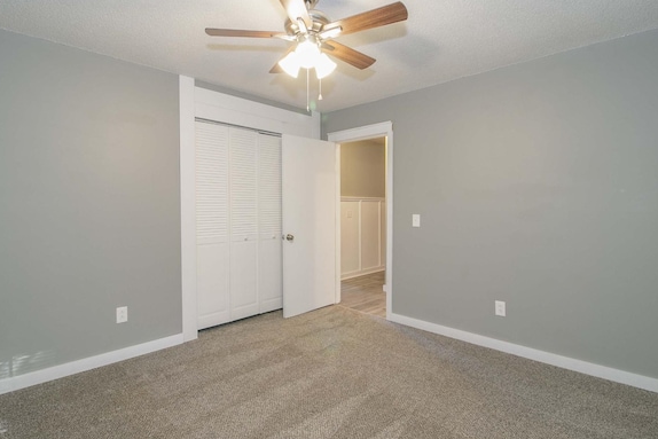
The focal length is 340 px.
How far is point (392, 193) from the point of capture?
356cm

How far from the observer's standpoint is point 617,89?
7.71 feet

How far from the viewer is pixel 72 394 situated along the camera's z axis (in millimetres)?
2157

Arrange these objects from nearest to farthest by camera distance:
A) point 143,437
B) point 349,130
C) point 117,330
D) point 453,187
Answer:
point 143,437
point 117,330
point 453,187
point 349,130

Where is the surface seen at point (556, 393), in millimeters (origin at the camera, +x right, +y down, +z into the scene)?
(1463, 1121, 2217)

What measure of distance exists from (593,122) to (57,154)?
3.79 metres

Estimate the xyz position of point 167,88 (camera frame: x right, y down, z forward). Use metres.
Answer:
(-1.37, -1.11, 2.87)

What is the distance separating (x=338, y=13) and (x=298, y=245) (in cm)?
233

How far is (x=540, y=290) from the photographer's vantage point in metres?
2.69

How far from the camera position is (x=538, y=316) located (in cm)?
271

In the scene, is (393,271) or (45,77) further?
(393,271)

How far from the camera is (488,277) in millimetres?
2948

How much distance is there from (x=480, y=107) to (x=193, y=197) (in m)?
2.65

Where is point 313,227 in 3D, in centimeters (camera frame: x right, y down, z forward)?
(-18, 9, 388)

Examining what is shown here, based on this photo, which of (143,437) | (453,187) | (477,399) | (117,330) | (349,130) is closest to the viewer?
(143,437)

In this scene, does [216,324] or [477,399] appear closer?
[477,399]

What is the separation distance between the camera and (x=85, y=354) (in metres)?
2.48

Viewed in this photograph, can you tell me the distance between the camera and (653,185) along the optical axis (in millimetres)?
2242

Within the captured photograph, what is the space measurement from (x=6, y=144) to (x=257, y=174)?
6.46ft

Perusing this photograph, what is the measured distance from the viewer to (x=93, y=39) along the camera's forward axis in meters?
2.31

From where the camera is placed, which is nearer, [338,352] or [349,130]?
[338,352]

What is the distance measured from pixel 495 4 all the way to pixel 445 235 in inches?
73.4

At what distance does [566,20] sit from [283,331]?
3.18 meters
